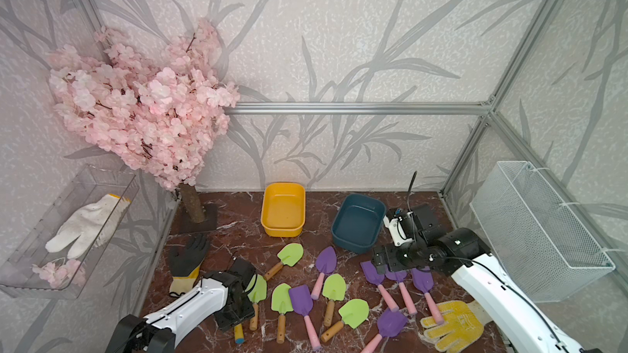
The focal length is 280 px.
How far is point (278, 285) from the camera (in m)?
0.95
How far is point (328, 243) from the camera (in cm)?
106.6
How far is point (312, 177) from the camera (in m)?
1.23
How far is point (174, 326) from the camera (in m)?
0.47
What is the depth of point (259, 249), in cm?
104.9
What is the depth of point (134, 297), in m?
0.98
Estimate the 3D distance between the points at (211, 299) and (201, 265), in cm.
45.2
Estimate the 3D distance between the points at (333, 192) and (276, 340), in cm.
65.9
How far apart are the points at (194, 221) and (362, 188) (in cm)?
72.7
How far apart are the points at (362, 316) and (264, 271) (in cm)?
35.4
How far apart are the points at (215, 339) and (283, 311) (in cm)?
21.5
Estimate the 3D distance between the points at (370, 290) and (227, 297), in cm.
51.8
